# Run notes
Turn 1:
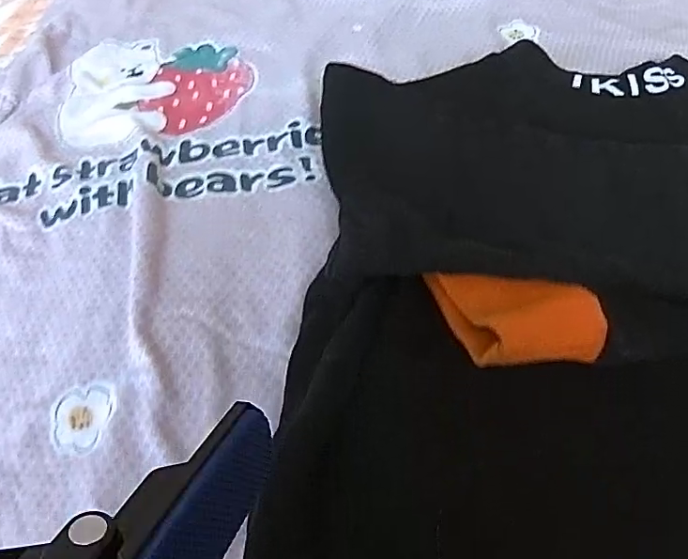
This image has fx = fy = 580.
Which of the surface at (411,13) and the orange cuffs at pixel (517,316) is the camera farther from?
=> the surface at (411,13)
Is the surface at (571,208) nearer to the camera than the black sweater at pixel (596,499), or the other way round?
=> the black sweater at pixel (596,499)
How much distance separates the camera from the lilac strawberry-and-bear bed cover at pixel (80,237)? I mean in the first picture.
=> 29.5 cm
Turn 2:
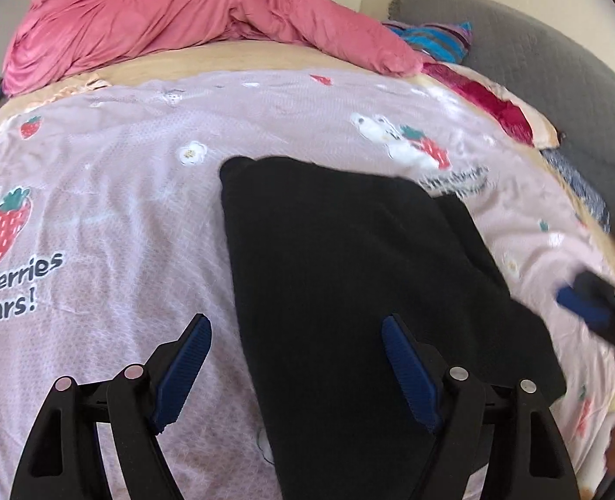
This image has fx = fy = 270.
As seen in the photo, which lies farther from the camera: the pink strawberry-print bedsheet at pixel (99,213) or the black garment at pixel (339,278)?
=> the pink strawberry-print bedsheet
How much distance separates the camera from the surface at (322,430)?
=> 10.1 cm
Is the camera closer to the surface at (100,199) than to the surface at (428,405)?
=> no
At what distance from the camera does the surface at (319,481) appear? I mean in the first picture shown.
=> 18.7 cm
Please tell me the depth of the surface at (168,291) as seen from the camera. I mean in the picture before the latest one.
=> 26.7 cm
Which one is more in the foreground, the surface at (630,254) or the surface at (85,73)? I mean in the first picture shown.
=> the surface at (630,254)
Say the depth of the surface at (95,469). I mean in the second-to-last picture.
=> 20.6 cm
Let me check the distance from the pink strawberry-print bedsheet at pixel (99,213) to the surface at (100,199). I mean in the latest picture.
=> 1.9 cm
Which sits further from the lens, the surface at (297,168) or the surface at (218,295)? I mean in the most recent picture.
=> the surface at (297,168)
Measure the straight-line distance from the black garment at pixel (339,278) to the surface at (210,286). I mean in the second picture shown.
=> 9.3 cm
